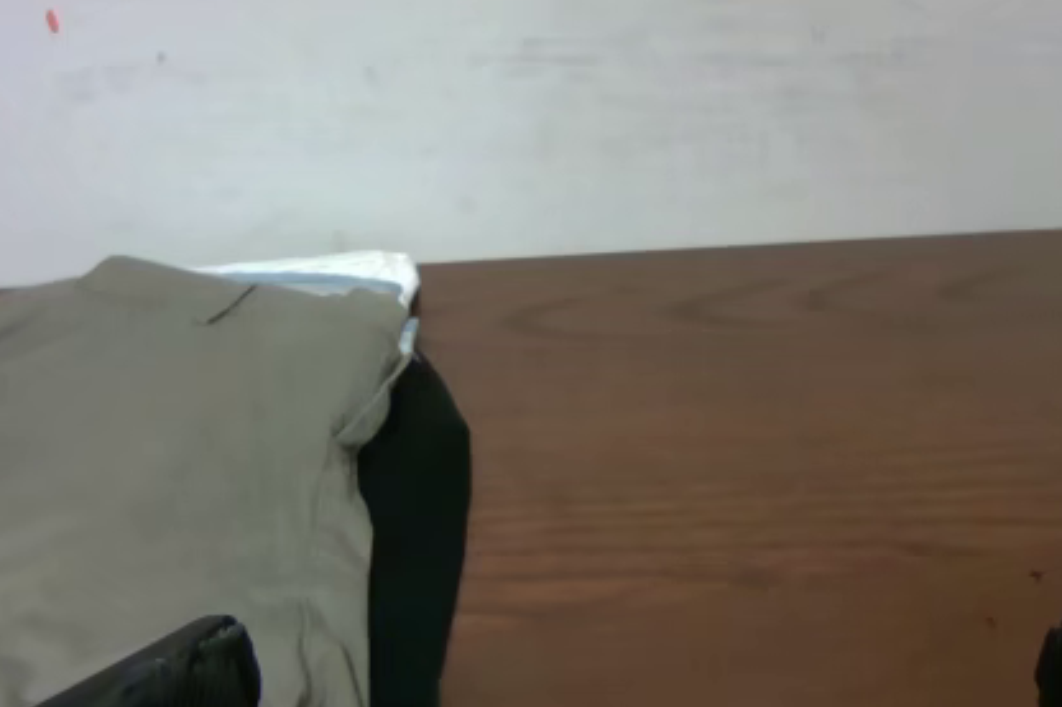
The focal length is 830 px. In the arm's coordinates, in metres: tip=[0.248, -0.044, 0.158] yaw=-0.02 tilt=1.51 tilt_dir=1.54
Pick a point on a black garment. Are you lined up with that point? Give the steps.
Black garment: pixel (417, 453)
Spot straight below the gripper: below the image
Error right in the image ≈ -0.100 m
Error up in the image ≈ 0.245 m
Image right, in the arm's axes = (cos(yaw), sin(yaw)) = (cos(-0.02), sin(-0.02)) = (1.000, -0.020)
Image up, in the arm's axes = (-sin(yaw), cos(yaw)) = (0.020, 1.000)
Move = error right × image right + error up × image up = -0.100 × (1.000, -0.020) + 0.245 × (0.020, 1.000) = (-0.095, 0.247) m
New position = tip + move = (0.248, -0.044) + (-0.095, 0.247) = (0.153, 0.203) m
Distance to move = √((-0.095)² + 0.247²) = 0.265 m
Lined up (within 0.02 m)? 0.265 ≥ 0.02, so no
